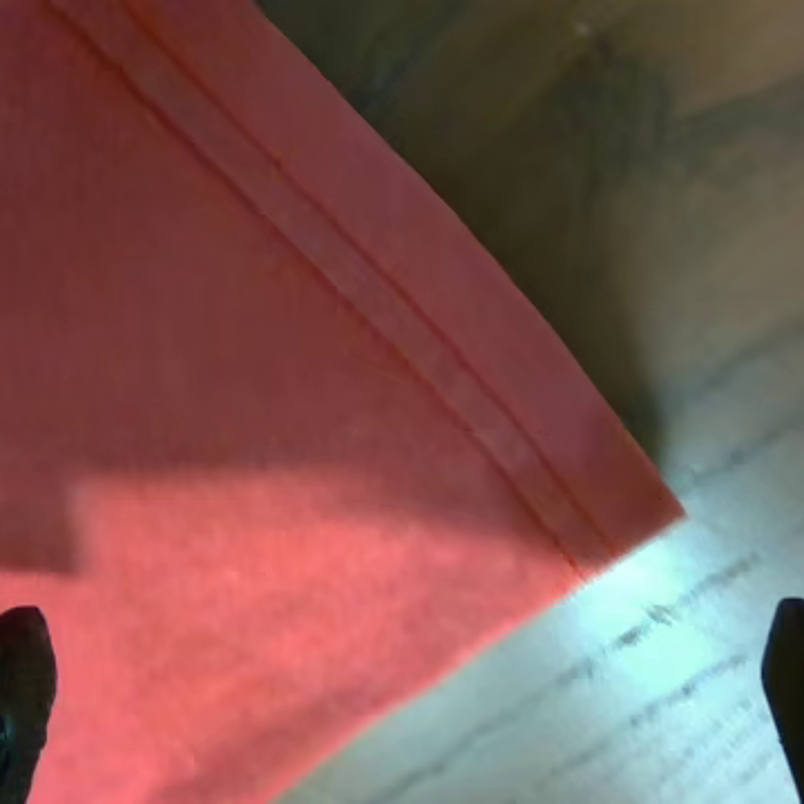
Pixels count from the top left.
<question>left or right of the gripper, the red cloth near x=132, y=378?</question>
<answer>Left.</answer>
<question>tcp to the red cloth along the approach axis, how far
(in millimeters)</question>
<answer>24 mm.</answer>
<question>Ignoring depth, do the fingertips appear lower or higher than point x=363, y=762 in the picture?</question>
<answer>Higher.</answer>
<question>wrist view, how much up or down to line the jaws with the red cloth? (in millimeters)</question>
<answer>Up: 30 mm.</answer>
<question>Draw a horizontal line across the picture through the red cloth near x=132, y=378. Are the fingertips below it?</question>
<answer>Yes.</answer>
